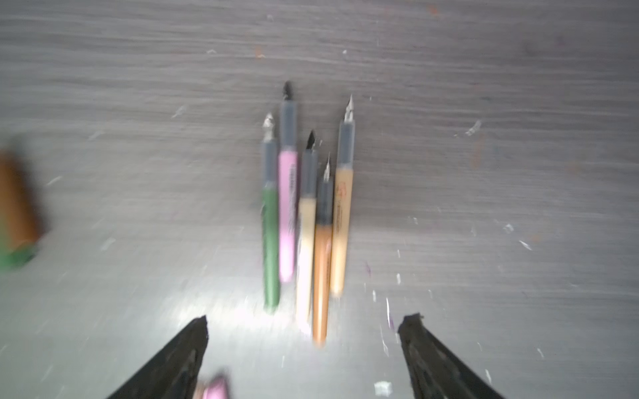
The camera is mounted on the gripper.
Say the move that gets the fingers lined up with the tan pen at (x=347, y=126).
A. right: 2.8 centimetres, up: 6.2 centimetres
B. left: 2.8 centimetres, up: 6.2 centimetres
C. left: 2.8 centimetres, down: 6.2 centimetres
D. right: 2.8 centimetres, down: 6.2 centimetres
A
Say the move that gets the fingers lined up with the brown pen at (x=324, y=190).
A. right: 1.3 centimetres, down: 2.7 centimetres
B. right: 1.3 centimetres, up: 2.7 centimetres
B
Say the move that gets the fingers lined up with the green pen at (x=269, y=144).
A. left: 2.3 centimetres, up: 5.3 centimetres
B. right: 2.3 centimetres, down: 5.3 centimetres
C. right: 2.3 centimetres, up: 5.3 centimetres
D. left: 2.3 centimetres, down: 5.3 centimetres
A
